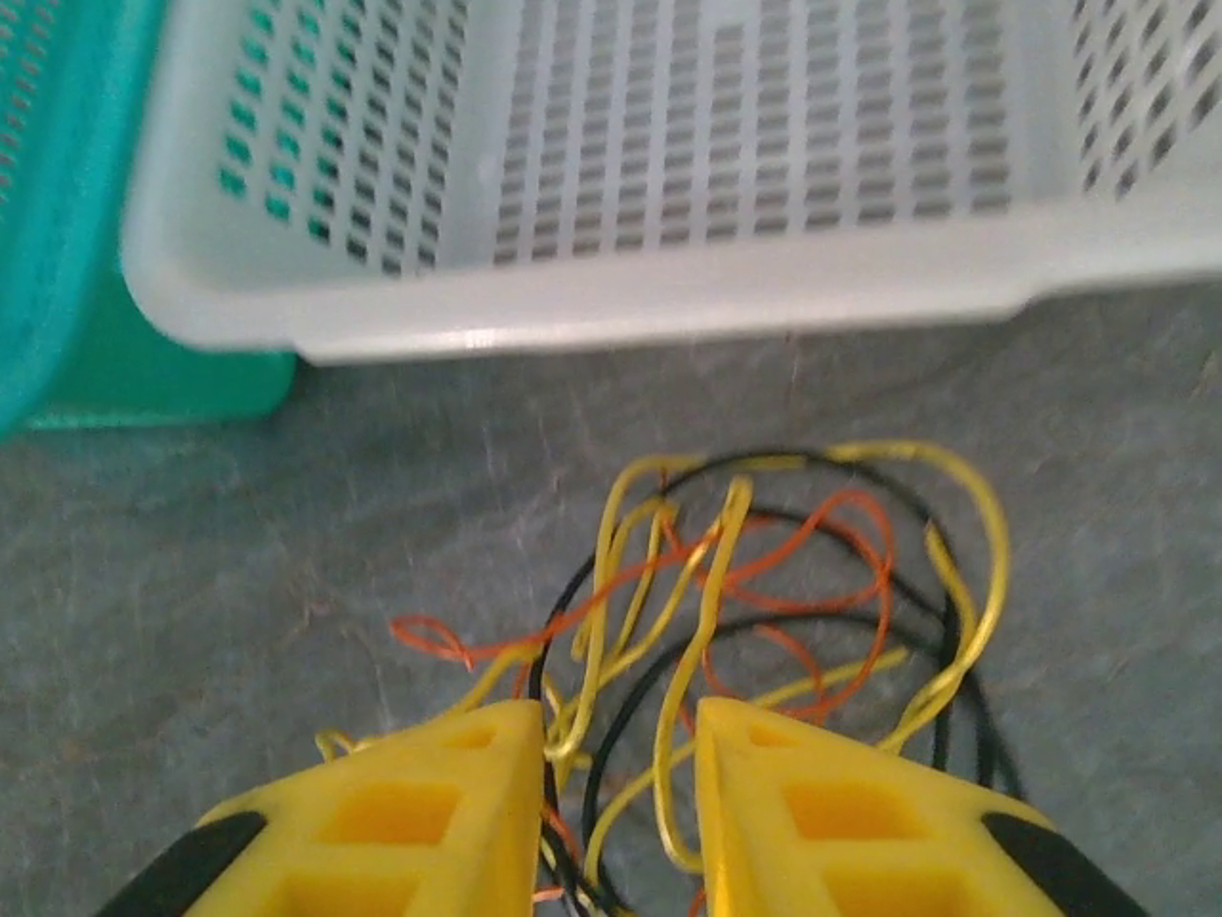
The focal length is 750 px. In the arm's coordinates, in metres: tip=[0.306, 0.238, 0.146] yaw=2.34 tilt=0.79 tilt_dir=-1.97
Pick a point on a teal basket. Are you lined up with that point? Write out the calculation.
Teal basket: at (83, 358)
Spot straight below the gripper: (787, 686)
Error right in the picture: about -0.155 m
Error up in the picture: about 0.080 m
Picture right, in the arm's axes = (cos(yaw), sin(yaw)) = (cos(2.34), sin(2.34)) = (-0.696, 0.718)
Picture up, in the arm's axes = (-sin(yaw), cos(yaw)) = (-0.718, -0.696)
Move = error right * picture right + error up * picture up = -0.155 * (-0.696, 0.718) + 0.080 * (-0.718, -0.696) = (0.050, -0.167) m
New position = tip + move = (0.306, 0.238) + (0.050, -0.167) = (0.356, 0.071) m
Length of the move = sqrt(0.050^2 + (-0.167)^2) = 0.174 m
Lined up (within 0.02 m)? 0.174 >= 0.02, so no
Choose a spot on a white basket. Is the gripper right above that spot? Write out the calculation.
White basket: at (375, 176)
Spot straight below the gripper: (787, 686)
Error right in the picture: about -0.116 m
Error up in the picture: about 0.160 m
Picture right, in the arm's axes = (cos(yaw), sin(yaw)) = (cos(2.34), sin(2.34)) = (-0.696, 0.718)
Picture up, in the arm's axes = (-sin(yaw), cos(yaw)) = (-0.718, -0.696)
Move = error right * picture right + error up * picture up = -0.116 * (-0.696, 0.718) + 0.160 * (-0.718, -0.696) = (-0.034, -0.195) m
New position = tip + move = (0.306, 0.238) + (-0.034, -0.195) = (0.272, 0.043) m
Length of the move = sqrt((-0.034)^2 + (-0.195)^2) = 0.198 m
Lined up (within 0.02 m)? 0.198 >= 0.02, so no
